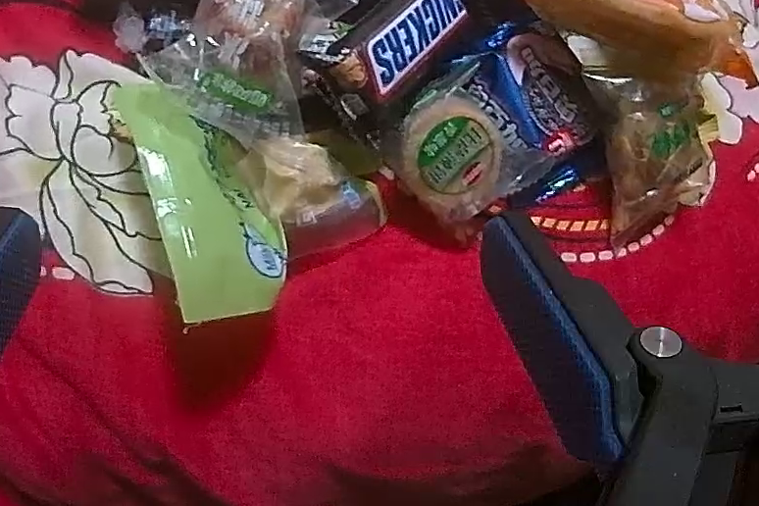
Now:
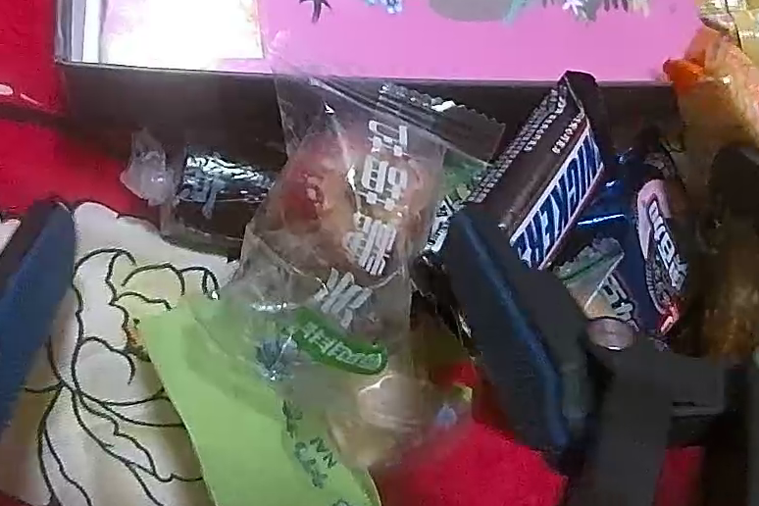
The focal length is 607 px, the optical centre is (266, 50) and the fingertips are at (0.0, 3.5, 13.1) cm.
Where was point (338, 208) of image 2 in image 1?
[231, 0]
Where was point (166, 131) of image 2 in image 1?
[142, 4]
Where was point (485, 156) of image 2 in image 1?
out of view
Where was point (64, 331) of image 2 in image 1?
[67, 121]
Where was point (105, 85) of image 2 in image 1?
out of view
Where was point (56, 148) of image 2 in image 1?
[70, 21]
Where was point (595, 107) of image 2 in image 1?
out of view
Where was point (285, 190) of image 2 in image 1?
[203, 1]
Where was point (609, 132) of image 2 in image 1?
out of view
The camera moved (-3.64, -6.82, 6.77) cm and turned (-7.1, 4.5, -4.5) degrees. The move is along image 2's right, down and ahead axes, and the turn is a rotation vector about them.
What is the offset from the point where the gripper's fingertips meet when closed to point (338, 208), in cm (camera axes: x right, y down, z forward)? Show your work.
Match in image 1: (231, 0)
Lens distortion: small
Corrected for the turn = (231, 0) rotated by (7.1, -4.5, 4.5) degrees = (189, -82)
Disparity in y = -82 - 208 = -290 px
Pixels from centre = -82 - 50 = -132 px
Depth = (focal length * move down - pixels from centre * move ahead) / disparity = (607 * (-6.82) - (-132) * 6.77) / (-290) = (-4139.74 - (-893.64)) / (-290) = -3246.1 / (-290) = 11.2 cm
Right of the camera = (x - centre x) * depth / focal length = (338 - 266) * 11.2 / 607 = 1.3 cm
Down from the camera = (y - centre y) * depth / focal length = (208 - 50) * 11.2 / 607 = 2.9 cm
Offset = (right, down, depth) - fingertips = (1.3, 2.9, 11.2) - (0.0, 3.5, 13.1) = (1.3, -0.6, -1.9) cm
Would closing now pinch that exact spot? yes
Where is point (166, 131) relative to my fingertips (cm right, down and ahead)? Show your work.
Match in image 1: (142, 4)
Lens distortion: small
Corrected for the turn = (142, 4) rotated by (7.1, -4.5, 4.5) degrees = (96, -86)
Disparity in y = -86 - 131 = -217 px
Pixels from centre = -86 - 50 = -136 px
Depth = (focal length * move down - pixels from centre * move ahead) / disparity = (607 * (-6.82) - (-136) * 6.77) / (-217) = (-4139.74 - (-920.72)) / (-217) = -3219.02 / (-217) = 14.8 cm
Right of the camera = (x - centre x) * depth / focal length = (166 - 266) * 14.8 / 607 = -2.4 cm
Down from the camera = (y - centre y) * depth / focal length = (131 - 50) * 14.8 / 607 = 2.0 cm
Offset = (right, down, depth) - fingertips = (-2.4, 2.0, 14.8) - (0.0, 3.5, 13.1) = (-2.4, -1.5, 1.7) cm
Would closing now pinch that exact spot? no
